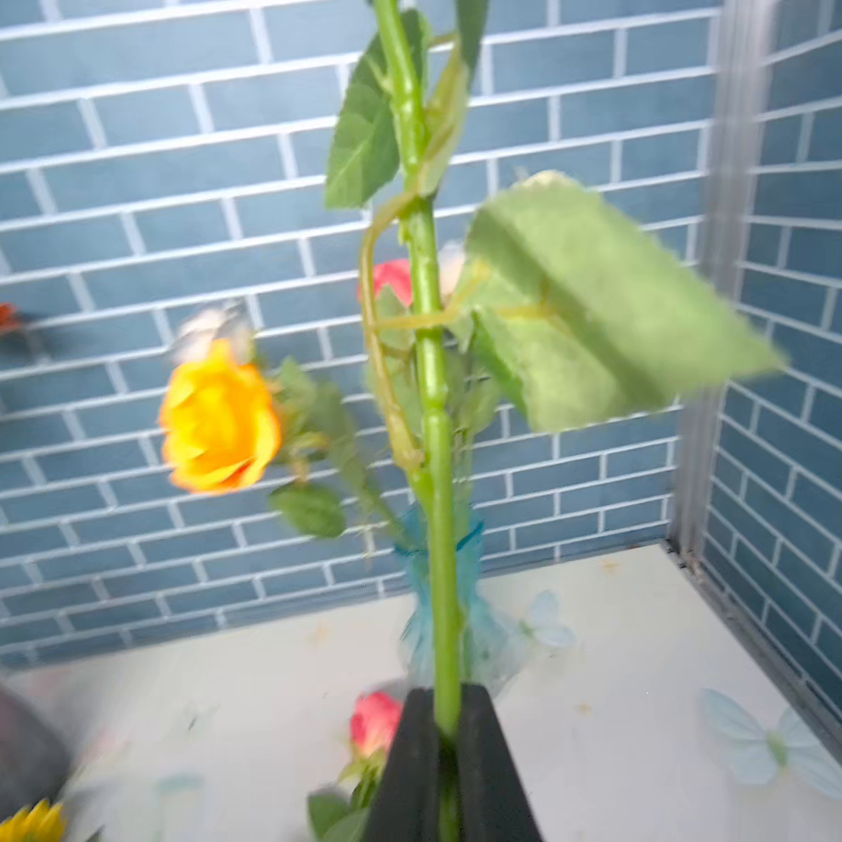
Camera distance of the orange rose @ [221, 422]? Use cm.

Approx. 25.4 centimeters

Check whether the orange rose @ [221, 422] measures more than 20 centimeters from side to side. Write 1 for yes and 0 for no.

0

